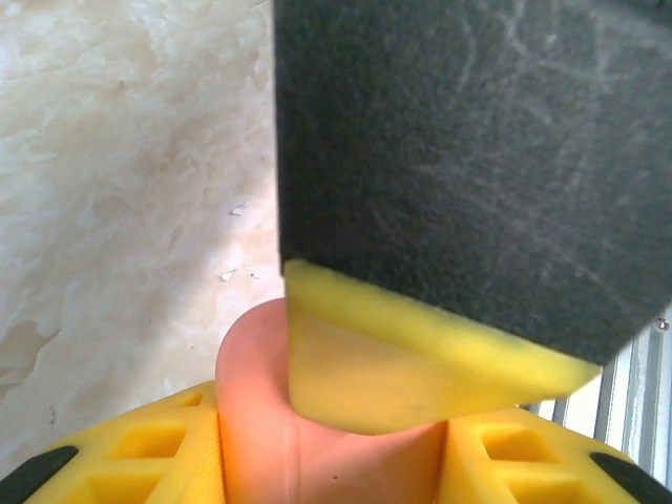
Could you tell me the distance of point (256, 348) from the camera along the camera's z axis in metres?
0.073

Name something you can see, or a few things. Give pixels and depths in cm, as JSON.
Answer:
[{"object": "salmon charging case", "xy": [252, 389], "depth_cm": 7.0}]

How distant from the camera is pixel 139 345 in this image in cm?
25.4

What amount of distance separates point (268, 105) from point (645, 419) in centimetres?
36.7

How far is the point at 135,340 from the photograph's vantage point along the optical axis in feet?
0.837

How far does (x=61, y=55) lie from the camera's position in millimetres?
344

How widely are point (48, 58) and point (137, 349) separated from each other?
266 mm

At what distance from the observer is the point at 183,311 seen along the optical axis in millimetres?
267

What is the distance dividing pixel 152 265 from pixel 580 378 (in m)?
0.277

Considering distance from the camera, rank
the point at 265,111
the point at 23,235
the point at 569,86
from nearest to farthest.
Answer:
the point at 569,86
the point at 23,235
the point at 265,111

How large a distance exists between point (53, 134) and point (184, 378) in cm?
21.5

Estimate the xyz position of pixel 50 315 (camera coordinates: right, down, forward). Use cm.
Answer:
(-17.3, 3.7, 25.4)

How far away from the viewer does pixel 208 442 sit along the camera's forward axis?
66 millimetres

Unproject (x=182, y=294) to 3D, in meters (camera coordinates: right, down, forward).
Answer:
(-0.097, 0.026, 0.272)

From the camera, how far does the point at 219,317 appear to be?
269 millimetres

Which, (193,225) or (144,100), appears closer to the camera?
(193,225)

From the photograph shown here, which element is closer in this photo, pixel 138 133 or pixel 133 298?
pixel 133 298

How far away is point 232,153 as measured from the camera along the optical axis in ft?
1.067
